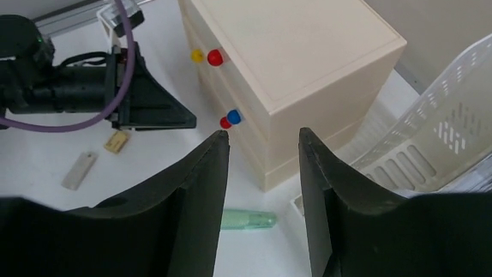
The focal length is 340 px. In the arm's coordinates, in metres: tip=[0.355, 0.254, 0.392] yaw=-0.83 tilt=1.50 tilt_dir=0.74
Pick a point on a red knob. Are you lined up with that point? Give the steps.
Red knob: at (214, 56)
Where the gripper would land if it went straight down: (251, 268)
Gap right in the image ≈ -0.051 m
Gap up in the image ≈ 0.180 m
Image right, in the arm's axes = (cos(yaw), sin(yaw)) = (cos(-0.83), sin(-0.83)) = (0.675, -0.738)
Image up, in the arm's axes = (-sin(yaw), cos(yaw)) = (0.738, 0.675)
Move = gap right · image right + gap up · image up = -0.051 · (0.675, -0.738) + 0.180 · (0.738, 0.675) = (0.098, 0.159) m
New position = tip + move = (0.355, 0.254) + (0.098, 0.159) = (0.453, 0.413) m
Distance to move = √(0.098² + 0.159²) = 0.187 m
Lined up (within 0.02 m)? 0.187 ≥ 0.02, so no
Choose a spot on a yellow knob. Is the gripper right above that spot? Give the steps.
Yellow knob: at (197, 56)
Where the gripper would land if it went straight down: (251, 268)
Gap right in the image ≈ -0.088 m
Gap up in the image ≈ 0.248 m
Image right, in the arm's axes = (cos(yaw), sin(yaw)) = (cos(-0.83), sin(-0.83)) = (0.675, -0.738)
Image up, in the arm's axes = (-sin(yaw), cos(yaw)) = (0.738, 0.675)
Move = gap right · image right + gap up · image up = -0.088 · (0.675, -0.738) + 0.248 · (0.738, 0.675) = (0.124, 0.232) m
New position = tip + move = (0.355, 0.254) + (0.124, 0.232) = (0.479, 0.486) m
Distance to move = √(0.124² + 0.232²) = 0.263 m
Lined up (within 0.02 m)? 0.263 ≥ 0.02, so no
